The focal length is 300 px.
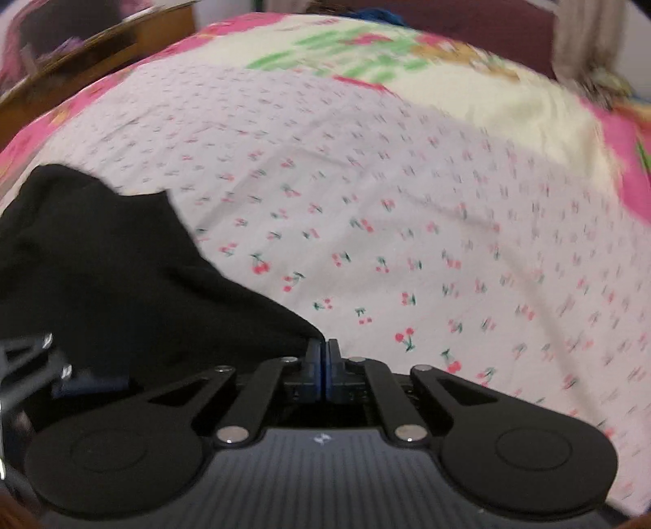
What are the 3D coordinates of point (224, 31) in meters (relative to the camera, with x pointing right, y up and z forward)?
(-0.347, 0.865, 0.798)

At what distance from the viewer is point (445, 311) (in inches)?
8.30

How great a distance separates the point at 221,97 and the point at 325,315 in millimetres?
418

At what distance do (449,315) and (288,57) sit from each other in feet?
2.002

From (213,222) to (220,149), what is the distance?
0.130 meters

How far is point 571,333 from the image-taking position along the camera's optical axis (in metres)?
0.194

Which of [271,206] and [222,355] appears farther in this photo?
[271,206]

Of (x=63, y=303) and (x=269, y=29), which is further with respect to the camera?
(x=269, y=29)

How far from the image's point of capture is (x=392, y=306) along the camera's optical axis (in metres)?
0.213

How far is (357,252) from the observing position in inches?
9.54

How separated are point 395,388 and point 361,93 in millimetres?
453

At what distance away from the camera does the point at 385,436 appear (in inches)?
2.16

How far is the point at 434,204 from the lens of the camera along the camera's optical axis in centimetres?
27.9

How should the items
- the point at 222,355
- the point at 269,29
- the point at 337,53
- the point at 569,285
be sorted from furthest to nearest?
the point at 269,29 > the point at 337,53 > the point at 569,285 > the point at 222,355

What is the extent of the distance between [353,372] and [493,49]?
197.2 cm

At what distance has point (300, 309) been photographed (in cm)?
21.3

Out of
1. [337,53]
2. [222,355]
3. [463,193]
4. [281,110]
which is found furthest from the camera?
[337,53]

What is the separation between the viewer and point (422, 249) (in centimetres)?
24.4

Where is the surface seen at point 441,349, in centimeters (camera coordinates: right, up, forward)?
(8.3, -5.4, 19.2)

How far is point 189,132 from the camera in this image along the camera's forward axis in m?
0.364

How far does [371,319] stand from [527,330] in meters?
0.133

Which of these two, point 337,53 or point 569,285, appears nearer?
point 569,285

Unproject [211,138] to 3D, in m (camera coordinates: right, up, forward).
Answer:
(-0.143, 0.174, 0.352)
